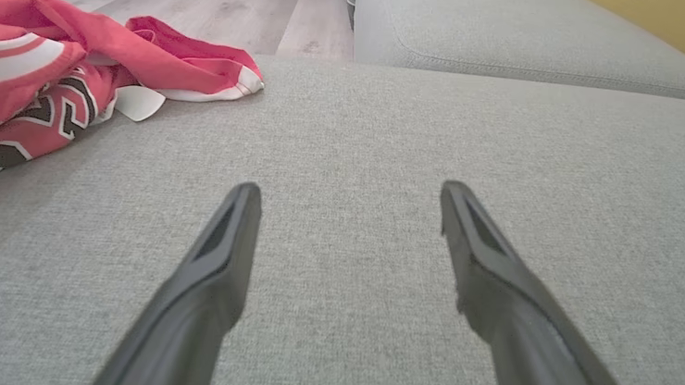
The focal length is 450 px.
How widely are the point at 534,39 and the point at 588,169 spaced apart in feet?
1.489

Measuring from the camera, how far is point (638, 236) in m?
0.244

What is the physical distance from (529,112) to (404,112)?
0.110 metres

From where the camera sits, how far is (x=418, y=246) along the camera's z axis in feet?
0.734

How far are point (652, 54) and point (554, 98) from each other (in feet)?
1.427

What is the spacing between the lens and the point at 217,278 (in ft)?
0.261

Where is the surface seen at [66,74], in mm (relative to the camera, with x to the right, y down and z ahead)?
(-160, -68, 256)

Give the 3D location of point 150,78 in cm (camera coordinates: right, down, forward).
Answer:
(-13.0, -7.7, 30.1)

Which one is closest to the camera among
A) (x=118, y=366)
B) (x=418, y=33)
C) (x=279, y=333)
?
(x=118, y=366)

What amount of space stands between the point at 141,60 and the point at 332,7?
6.413 ft

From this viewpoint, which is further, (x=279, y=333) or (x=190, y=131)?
(x=190, y=131)

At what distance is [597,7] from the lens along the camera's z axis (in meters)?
0.935

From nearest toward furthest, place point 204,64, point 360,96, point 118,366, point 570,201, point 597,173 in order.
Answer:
point 118,366 → point 570,201 → point 597,173 → point 204,64 → point 360,96

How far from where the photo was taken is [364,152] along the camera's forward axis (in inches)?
11.20

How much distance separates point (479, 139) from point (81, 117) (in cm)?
25.4

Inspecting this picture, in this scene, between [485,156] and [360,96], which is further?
[360,96]

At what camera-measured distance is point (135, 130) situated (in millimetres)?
286

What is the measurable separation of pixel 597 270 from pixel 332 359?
139 millimetres

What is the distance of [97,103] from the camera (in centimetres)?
27.3

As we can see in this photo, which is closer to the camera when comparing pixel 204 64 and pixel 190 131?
pixel 190 131

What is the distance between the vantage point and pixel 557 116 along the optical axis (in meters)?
0.362

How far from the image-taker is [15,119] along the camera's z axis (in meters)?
0.234

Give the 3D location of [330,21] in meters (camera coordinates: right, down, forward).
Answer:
(-0.049, -0.734, 1.890)
